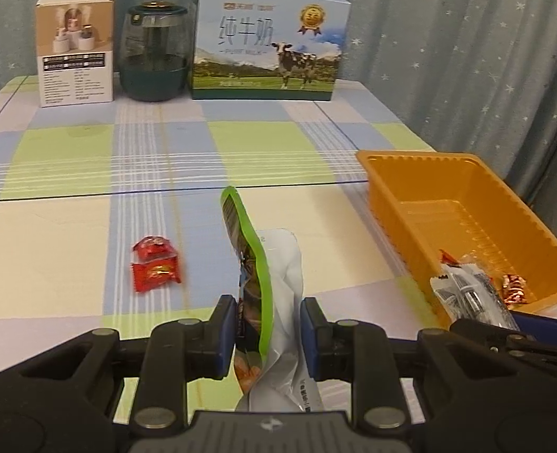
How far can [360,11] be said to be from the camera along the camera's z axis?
83.3cm

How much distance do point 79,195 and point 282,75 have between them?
43.1cm

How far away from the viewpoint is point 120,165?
484 mm

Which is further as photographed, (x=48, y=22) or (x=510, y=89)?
(x=510, y=89)

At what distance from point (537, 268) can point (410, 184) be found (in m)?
0.208

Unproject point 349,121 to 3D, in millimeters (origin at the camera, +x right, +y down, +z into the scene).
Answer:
(130, -189, 692)

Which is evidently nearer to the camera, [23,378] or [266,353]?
[23,378]

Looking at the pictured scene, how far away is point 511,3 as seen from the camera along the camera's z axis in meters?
0.904

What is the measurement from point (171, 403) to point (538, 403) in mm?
69

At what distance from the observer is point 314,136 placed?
2.055ft

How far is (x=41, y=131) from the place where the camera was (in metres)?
0.517

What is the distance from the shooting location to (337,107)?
73.6cm

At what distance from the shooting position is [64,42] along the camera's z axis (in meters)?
0.523

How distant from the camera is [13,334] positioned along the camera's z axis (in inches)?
11.03

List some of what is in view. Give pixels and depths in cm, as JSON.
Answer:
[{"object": "green-edged pouch", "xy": [252, 277], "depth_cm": 13.6}]

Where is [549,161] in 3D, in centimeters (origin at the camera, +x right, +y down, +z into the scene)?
(109.3, -24.8, 129.7)

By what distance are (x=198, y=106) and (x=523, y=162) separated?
1.297 meters

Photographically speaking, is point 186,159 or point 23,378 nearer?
point 23,378
